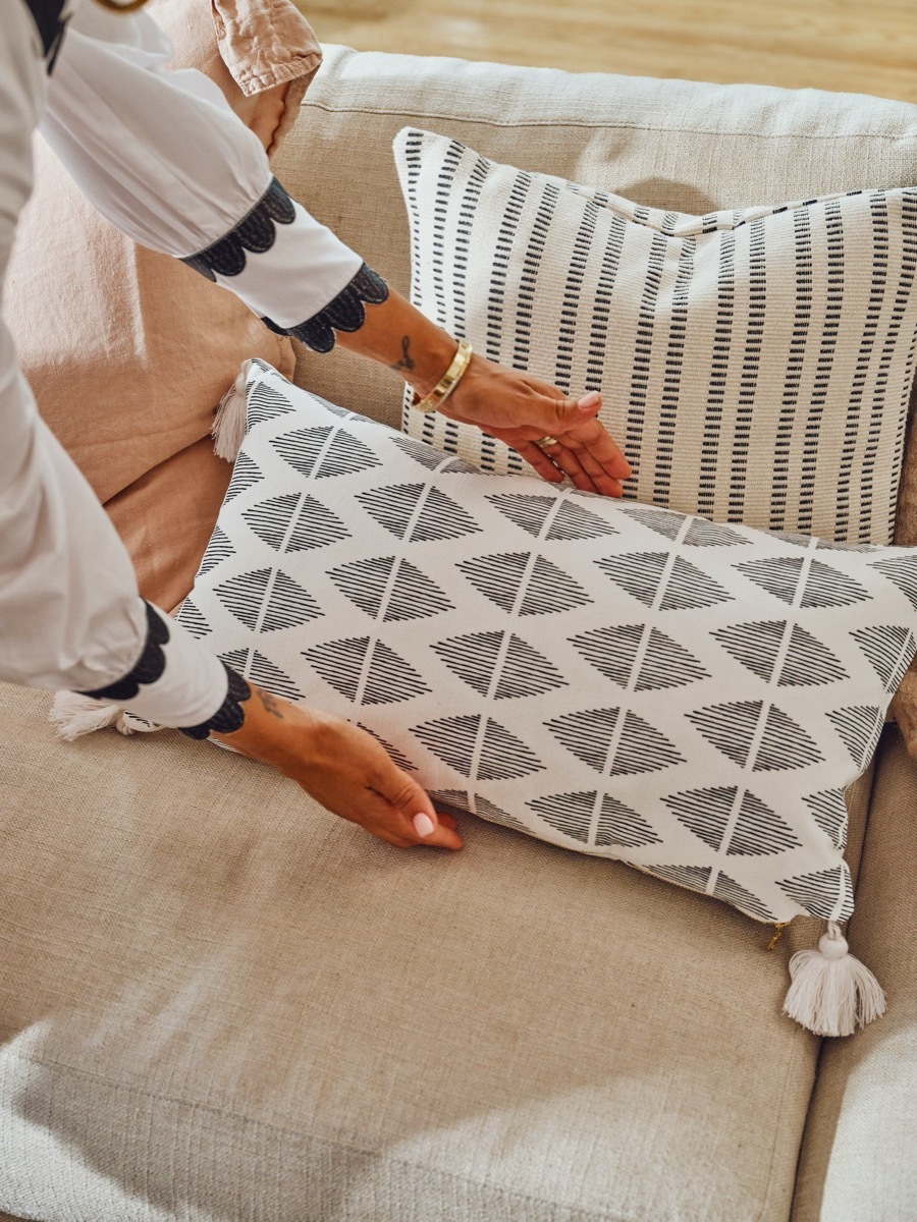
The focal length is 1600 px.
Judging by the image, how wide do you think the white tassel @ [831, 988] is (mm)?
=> That'd be about 66 millimetres.
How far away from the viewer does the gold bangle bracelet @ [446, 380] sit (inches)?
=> Its depth is about 45.9 inches.
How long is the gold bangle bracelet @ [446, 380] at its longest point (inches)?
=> Somewhere around 2.3 inches.
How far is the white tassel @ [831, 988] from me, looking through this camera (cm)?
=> It's roughly 111.3 centimetres from the lens.
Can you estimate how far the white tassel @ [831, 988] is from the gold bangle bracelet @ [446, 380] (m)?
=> Best guess: 0.510 metres.
